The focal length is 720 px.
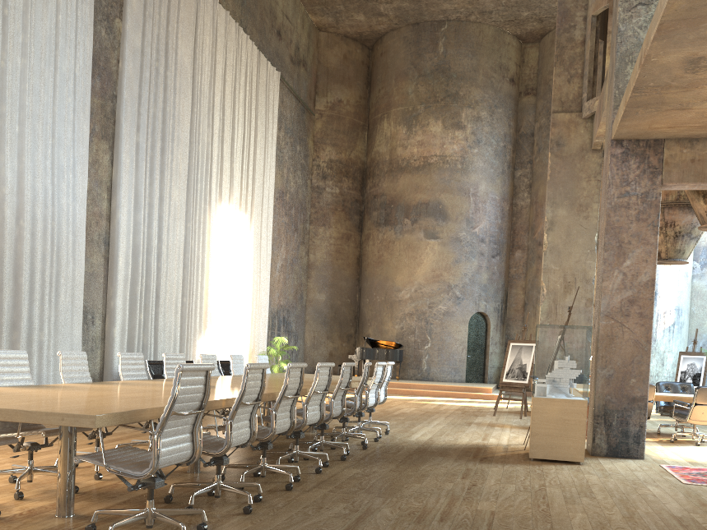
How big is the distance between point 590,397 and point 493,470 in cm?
274

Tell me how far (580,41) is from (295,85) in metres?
9.17

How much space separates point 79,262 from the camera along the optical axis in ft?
38.1

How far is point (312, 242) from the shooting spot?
24.3m

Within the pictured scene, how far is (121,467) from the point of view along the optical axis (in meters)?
3.80

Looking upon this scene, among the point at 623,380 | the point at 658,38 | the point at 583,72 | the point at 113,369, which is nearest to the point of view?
the point at 658,38

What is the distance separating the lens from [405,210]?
77.1 ft

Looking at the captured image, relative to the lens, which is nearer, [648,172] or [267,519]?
[267,519]

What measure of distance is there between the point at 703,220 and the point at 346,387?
28.0ft

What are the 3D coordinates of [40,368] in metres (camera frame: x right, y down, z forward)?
(-4.63, 1.52, 10.58)

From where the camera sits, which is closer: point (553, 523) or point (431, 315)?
point (553, 523)

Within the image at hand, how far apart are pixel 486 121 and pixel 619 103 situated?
14.8m

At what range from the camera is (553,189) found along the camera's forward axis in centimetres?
1604

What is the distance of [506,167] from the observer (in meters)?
24.2

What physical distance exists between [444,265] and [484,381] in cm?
401

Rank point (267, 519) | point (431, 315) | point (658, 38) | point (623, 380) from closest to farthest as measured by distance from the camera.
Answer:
point (267, 519) < point (658, 38) < point (623, 380) < point (431, 315)

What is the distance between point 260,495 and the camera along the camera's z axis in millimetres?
5082

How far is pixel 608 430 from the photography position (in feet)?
28.4

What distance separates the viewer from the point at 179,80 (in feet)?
49.5

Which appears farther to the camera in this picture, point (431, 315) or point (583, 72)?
point (431, 315)

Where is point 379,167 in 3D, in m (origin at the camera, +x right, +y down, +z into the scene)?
(0.83, -3.15, 24.52)

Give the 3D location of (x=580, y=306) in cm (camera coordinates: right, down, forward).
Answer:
(487, 89, 1558)

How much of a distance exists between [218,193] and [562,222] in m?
7.63
